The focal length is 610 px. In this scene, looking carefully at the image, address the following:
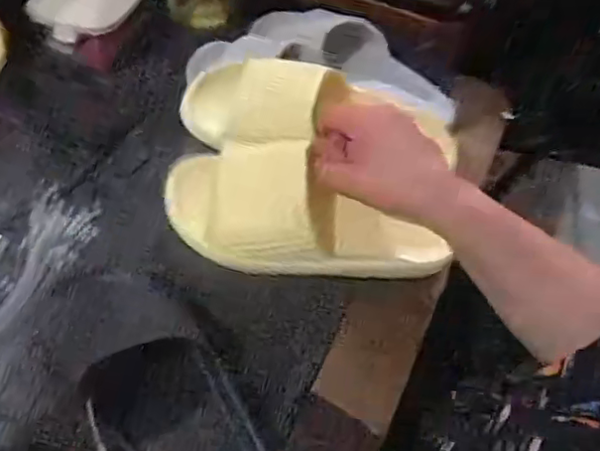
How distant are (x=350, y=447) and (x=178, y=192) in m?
0.249

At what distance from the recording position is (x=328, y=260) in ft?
1.639

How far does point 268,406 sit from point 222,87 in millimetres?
276

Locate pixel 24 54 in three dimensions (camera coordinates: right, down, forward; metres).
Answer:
(-0.303, -0.188, 0.651)

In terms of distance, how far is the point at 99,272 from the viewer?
535 millimetres

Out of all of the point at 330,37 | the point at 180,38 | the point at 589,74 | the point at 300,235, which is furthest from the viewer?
the point at 589,74

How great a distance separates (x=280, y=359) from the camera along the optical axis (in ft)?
1.639

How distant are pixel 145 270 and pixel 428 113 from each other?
0.377 m

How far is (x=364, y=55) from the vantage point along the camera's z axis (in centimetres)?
68.3

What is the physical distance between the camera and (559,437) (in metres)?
0.290

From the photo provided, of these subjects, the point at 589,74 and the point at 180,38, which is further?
the point at 589,74

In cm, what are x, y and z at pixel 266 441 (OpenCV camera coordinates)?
(-2.6, 16.3, 45.7)

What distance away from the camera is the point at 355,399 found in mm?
486

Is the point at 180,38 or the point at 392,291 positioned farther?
the point at 180,38

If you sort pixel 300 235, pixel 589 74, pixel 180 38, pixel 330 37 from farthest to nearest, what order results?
pixel 589 74 → pixel 180 38 → pixel 330 37 → pixel 300 235

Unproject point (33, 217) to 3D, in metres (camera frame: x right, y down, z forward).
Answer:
(-0.254, -0.008, 0.564)

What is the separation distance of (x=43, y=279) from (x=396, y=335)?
30.9 centimetres

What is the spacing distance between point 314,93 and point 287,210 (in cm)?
10.3

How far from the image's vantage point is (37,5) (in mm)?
675

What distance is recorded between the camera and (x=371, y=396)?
48.7cm

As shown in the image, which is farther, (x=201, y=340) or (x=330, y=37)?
(x=330, y=37)

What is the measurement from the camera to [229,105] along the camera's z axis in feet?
1.745

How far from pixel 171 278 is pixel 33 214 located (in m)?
0.154
